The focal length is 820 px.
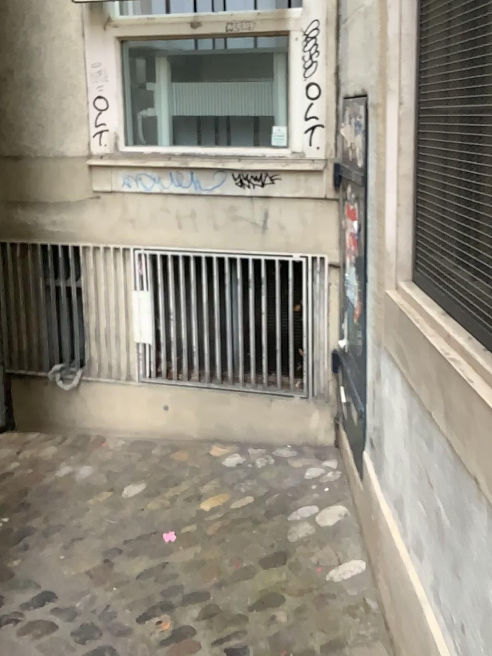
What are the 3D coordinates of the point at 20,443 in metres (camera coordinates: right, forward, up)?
(-1.00, 3.76, -0.51)

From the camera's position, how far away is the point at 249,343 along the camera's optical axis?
11.2ft

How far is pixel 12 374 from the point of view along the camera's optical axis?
3.89m

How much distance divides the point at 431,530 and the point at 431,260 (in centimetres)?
62

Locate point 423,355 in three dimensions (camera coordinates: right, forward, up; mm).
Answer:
(385, 1760, -59)

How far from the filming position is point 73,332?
3707mm

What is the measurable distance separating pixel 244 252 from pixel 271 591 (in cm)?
135

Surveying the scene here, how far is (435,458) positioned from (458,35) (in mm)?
891

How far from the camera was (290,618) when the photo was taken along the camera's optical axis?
2.36 metres

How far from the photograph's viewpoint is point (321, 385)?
11.1ft

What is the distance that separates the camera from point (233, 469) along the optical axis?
3280 millimetres

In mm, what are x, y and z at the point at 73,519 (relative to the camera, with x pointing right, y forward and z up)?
(-616, 3041, -681)

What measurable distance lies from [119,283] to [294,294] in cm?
79

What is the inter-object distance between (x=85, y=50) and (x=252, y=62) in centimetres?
71

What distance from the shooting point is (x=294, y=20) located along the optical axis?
2976 mm

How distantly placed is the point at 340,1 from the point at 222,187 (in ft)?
3.09

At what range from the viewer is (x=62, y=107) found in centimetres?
342

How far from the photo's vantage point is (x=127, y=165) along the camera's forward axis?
340 cm
